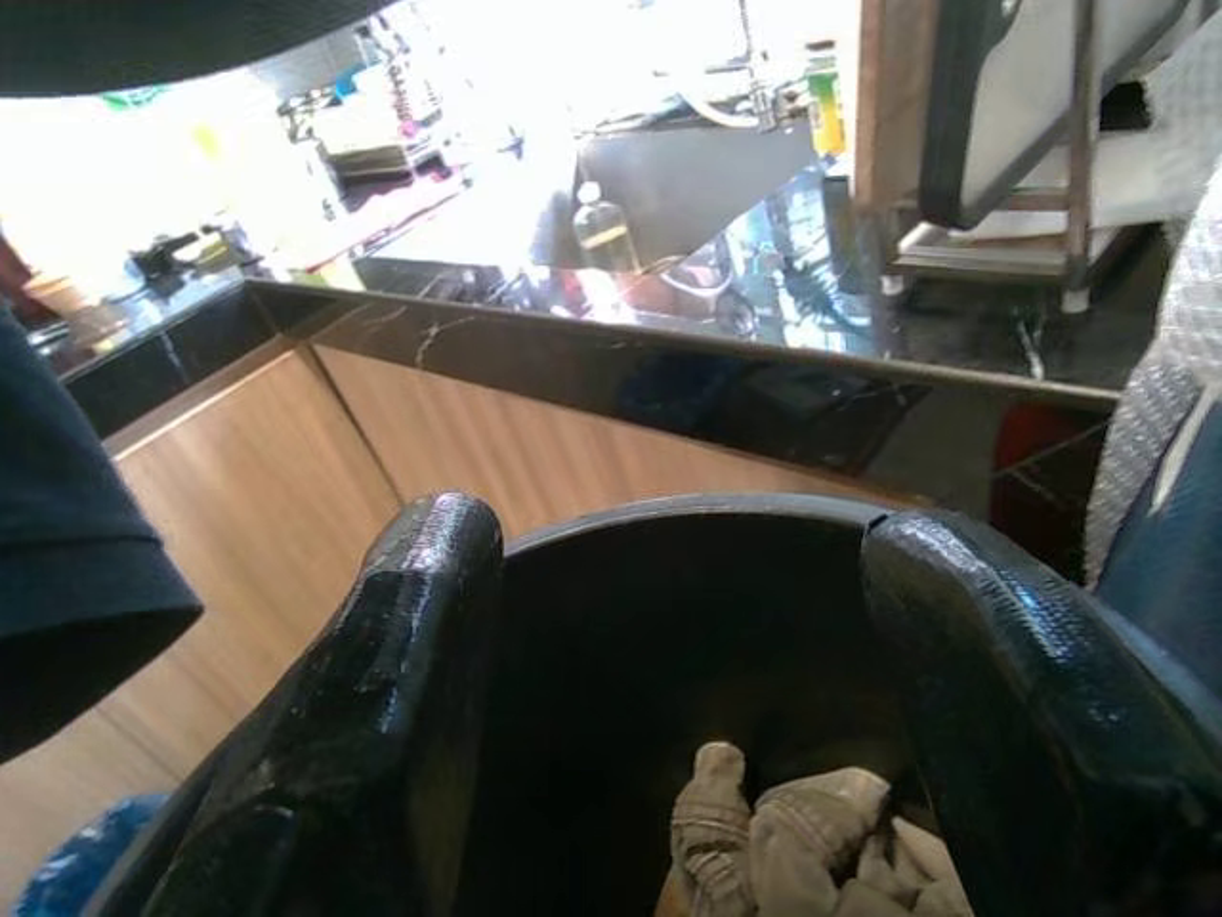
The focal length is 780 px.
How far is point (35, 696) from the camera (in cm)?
24.9
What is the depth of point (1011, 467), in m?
0.43
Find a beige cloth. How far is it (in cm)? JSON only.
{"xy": [783, 841], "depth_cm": 30.1}
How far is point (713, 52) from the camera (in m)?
1.02
